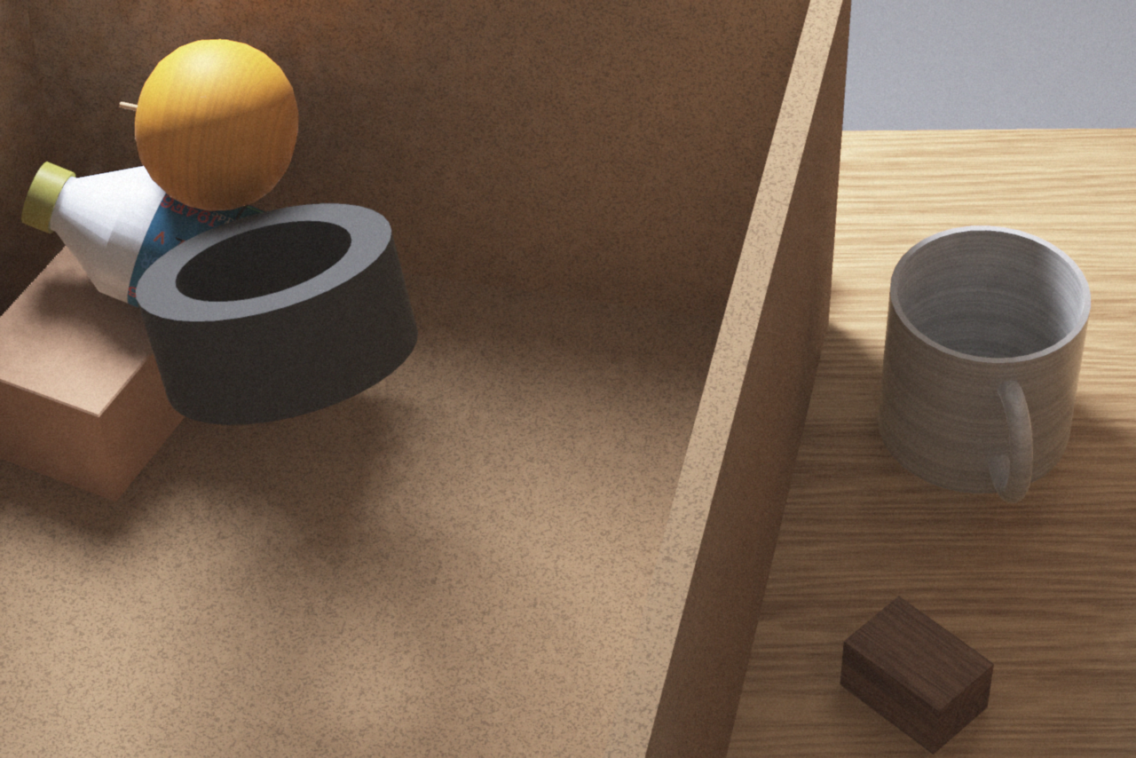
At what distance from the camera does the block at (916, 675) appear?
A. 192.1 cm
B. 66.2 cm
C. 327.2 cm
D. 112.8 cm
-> D.
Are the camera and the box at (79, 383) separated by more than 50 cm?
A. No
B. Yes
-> B.
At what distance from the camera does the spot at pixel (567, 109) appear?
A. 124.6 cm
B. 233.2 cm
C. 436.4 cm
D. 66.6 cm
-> A.
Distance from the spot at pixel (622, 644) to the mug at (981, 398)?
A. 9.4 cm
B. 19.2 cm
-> B.
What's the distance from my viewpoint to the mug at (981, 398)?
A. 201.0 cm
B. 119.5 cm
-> B.
